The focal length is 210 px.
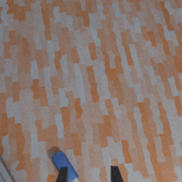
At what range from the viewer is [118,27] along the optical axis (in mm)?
363

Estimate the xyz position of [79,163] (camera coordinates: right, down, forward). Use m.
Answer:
(-0.016, 0.096, 0.277)

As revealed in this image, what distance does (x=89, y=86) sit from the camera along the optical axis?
0.320m

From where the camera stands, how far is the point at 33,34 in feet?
1.142

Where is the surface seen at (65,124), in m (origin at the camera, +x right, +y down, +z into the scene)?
(-0.036, 0.046, 0.296)

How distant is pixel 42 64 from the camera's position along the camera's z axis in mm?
329

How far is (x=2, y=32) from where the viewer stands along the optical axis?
13.60 inches

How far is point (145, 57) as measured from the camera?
0.345 meters

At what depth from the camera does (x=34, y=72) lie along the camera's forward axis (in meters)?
0.323

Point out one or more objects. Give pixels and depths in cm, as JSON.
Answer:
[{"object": "plug", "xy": [72, 174], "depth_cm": 26.4}]

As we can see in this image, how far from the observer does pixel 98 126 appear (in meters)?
0.298
